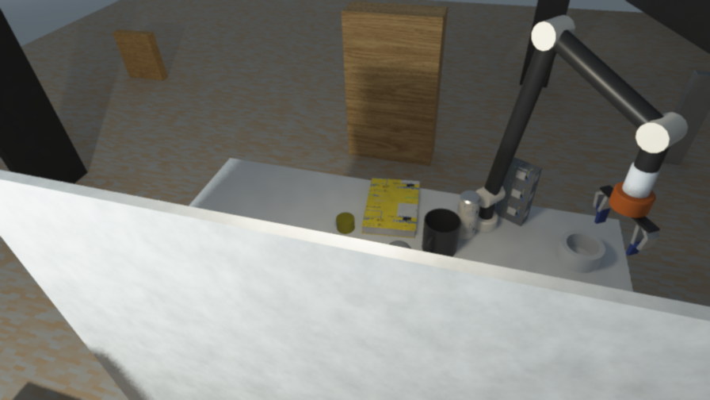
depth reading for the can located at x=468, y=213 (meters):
1.134
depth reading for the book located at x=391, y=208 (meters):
1.263
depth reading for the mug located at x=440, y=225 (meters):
1.189
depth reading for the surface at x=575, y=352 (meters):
0.561
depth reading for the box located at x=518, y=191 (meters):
1.175
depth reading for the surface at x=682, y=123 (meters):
0.733
